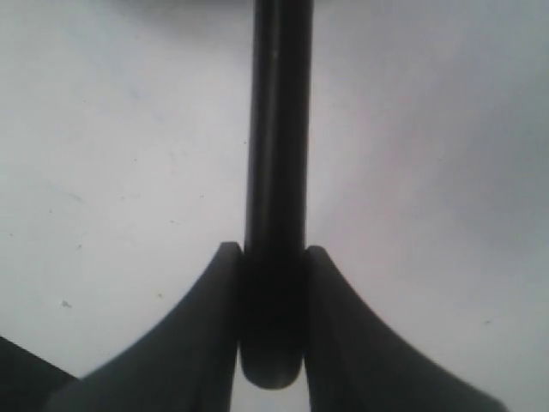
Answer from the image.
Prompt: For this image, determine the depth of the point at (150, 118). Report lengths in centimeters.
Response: 16.5cm

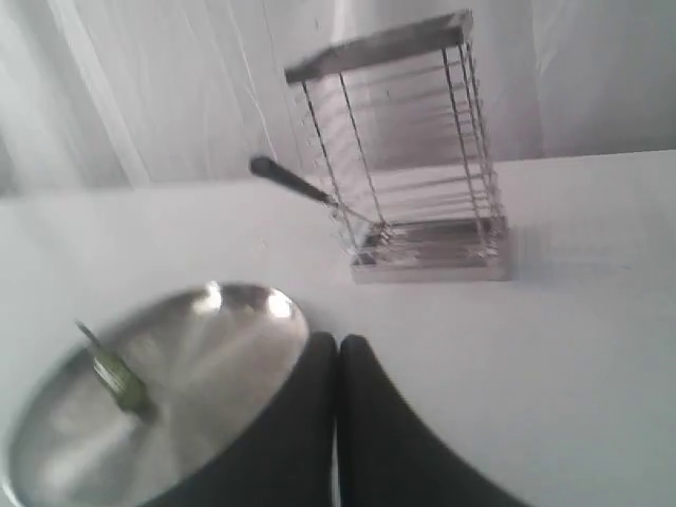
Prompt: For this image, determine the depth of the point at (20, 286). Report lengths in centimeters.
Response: 79.1cm

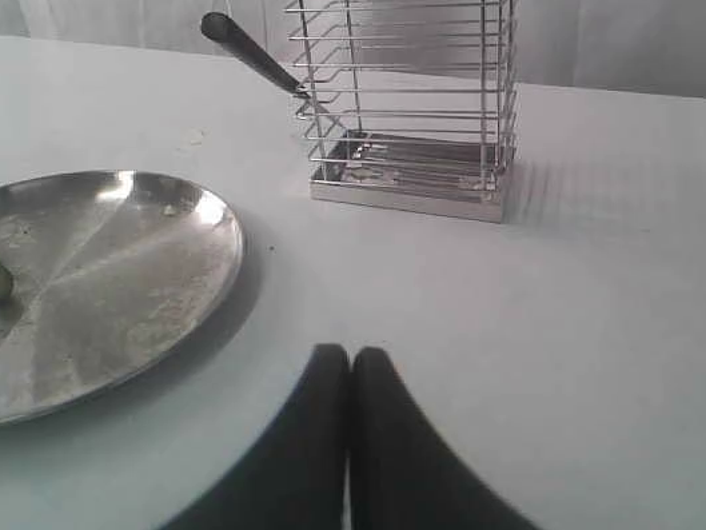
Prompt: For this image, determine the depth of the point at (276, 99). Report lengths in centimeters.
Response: 67.2cm

